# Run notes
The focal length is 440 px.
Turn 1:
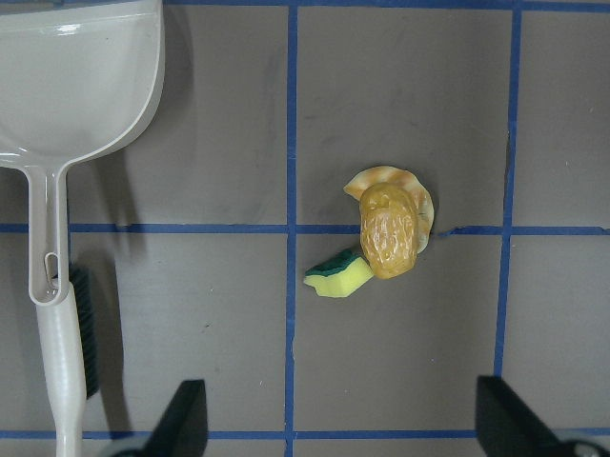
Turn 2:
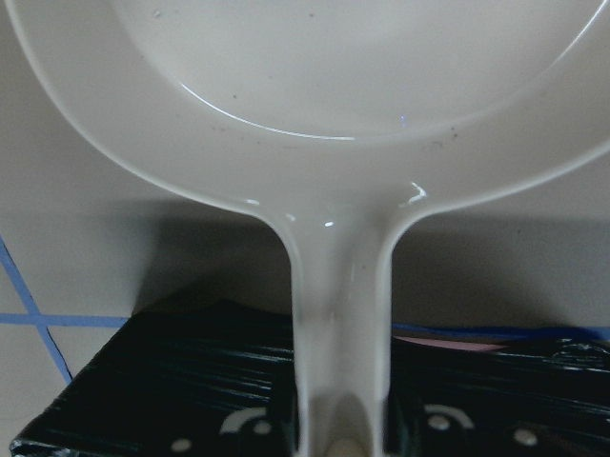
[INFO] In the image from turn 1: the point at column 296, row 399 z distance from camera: 19.8 inches.
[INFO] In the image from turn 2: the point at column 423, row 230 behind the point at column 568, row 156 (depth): 2.4 inches.
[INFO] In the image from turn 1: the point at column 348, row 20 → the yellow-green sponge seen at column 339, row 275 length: 10.3 inches.
